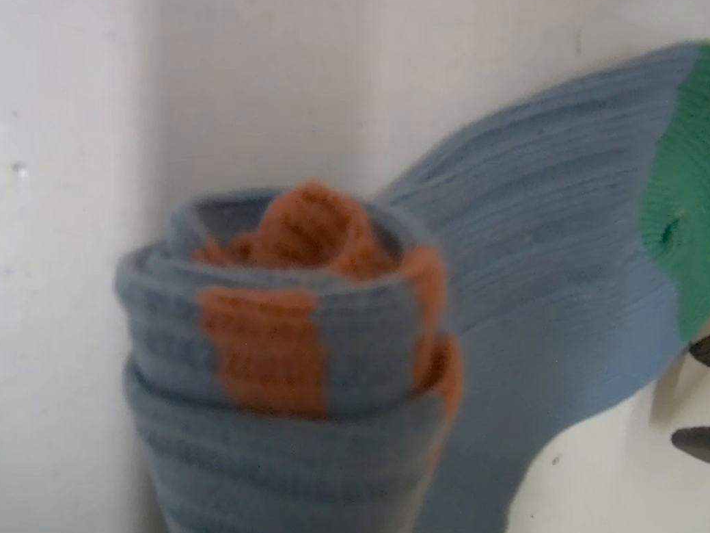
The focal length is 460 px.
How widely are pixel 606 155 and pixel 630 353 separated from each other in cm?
6.1

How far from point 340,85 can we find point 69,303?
5.6cm

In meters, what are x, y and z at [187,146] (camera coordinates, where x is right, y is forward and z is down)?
(-0.026, 0.070, -0.018)

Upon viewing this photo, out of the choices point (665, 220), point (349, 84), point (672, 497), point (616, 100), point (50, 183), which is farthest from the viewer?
point (672, 497)

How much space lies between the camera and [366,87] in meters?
0.086

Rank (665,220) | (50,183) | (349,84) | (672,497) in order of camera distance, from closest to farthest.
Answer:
(50,183), (349,84), (665,220), (672,497)

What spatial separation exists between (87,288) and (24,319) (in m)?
0.010

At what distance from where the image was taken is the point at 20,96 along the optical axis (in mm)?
56

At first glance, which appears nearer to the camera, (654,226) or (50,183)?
(50,183)

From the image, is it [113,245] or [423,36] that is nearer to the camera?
[113,245]

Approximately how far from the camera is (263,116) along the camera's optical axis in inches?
3.01

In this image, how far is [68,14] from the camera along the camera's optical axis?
2.27 inches

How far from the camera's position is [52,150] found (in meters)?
0.059

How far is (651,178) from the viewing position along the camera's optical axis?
0.430 feet

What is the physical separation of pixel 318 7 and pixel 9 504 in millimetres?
92

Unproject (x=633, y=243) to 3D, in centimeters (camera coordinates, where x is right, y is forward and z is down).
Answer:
(6.9, 13.3, -0.5)

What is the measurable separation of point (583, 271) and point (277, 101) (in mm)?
86

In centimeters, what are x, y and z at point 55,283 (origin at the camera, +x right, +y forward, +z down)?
(-4.5, 6.3, 0.2)

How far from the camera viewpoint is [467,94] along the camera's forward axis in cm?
9.9

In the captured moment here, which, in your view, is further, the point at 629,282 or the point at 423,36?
the point at 629,282

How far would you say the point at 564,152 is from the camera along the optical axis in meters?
0.112

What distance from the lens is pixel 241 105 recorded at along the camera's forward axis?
7.4 cm

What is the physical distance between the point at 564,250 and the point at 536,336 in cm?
2.0
